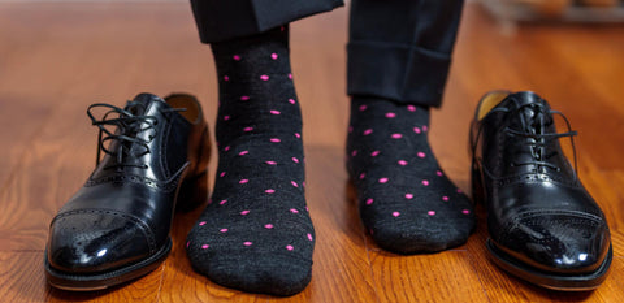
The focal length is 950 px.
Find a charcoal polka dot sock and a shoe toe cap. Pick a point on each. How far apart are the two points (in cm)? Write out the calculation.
Charcoal polka dot sock: at (255, 176), depth ≈ 92.0 cm
Shoe toe cap: at (559, 242), depth ≈ 82.9 cm
Offset across the image ≈ 27.6 cm
Depth offset = 92.0 - 82.9 = 9.1 cm
Distance = sqrt(offset across the image^2 + depth offset^2) = sqrt(27.6^2 + 9.1^2) = 29.1 cm
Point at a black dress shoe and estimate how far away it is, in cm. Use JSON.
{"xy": [536, 195], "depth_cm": 87.4}
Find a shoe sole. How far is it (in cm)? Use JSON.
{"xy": [104, 276], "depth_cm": 81.9}
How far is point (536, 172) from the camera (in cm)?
89.7
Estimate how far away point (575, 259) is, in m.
0.821
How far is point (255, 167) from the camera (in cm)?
92.5
